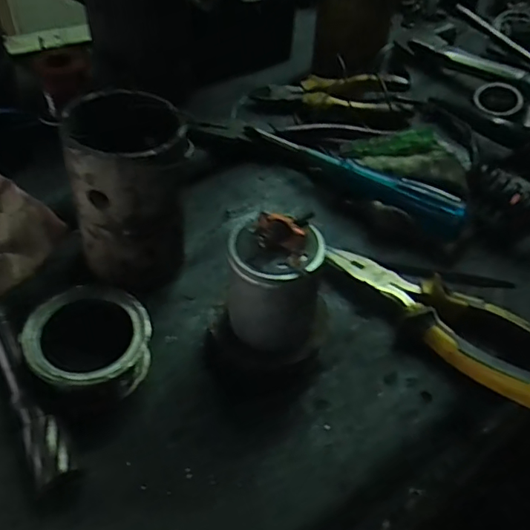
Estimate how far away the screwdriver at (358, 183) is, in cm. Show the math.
Edge pixels: (248, 126), (461, 230)
True span parallel to the image plane ≈ 19.0 cm
Apparent span = √((461 - 248)² + (230 - 126)²) = 237 px
Focal length ≈ 500 px
Distance = focal length · true span / apparent span = 500 · 19.0 / 237 = 40.1 cm
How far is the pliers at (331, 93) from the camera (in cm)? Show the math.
Edge pixels: (249, 98), (410, 98)
True span parallel to the image plane ≈ 15.5 cm
Apparent span = 410 - 249 = 161 px
Distance = focal length · true span / apparent span = 500 · 15.5 / 161 = 48.1 cm
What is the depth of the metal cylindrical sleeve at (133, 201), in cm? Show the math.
Edge pixels: (116, 89), (150, 287)
True span parallel to the image plane ≈ 12.3 cm
Apparent span = √((150 - 116)² + (287 - 89)²) = 201 px
Distance = focal length · true span / apparent span = 500 · 12.3 / 201 = 30.6 cm
